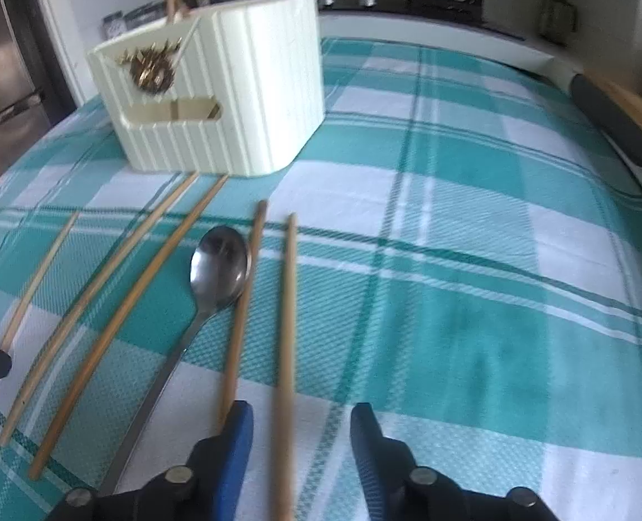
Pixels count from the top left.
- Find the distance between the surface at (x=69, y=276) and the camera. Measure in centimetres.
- The distance from the camera to the surface at (x=69, y=276) is 19.2 centimetres.
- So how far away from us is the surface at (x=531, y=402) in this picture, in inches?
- The surface at (x=531, y=402) appears at a camera distance of 4.9 inches.
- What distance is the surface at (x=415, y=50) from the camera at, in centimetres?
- The z-distance from the camera to the surface at (x=415, y=50) is 50.4 centimetres.
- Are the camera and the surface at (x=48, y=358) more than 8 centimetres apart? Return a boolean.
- True
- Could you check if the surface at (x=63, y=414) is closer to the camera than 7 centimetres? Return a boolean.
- False
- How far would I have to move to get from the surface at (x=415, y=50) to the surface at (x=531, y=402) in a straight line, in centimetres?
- The Euclidean distance from the surface at (x=415, y=50) to the surface at (x=531, y=402) measures 58.0 centimetres.
